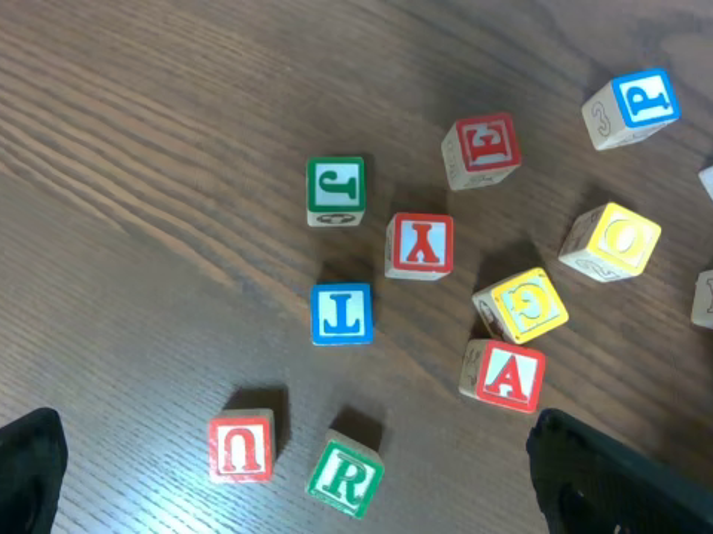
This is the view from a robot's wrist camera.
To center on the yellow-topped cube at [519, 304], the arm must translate right.
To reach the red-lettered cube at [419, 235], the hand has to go right.
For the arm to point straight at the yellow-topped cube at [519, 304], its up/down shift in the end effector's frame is 1.9 inches down.
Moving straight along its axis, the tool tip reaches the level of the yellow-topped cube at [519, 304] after 5.3 inches.
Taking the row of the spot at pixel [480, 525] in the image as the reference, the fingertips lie above it.
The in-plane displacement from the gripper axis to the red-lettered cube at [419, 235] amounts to 2.5 inches right and 0.8 inches down.
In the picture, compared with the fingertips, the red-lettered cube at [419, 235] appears higher.
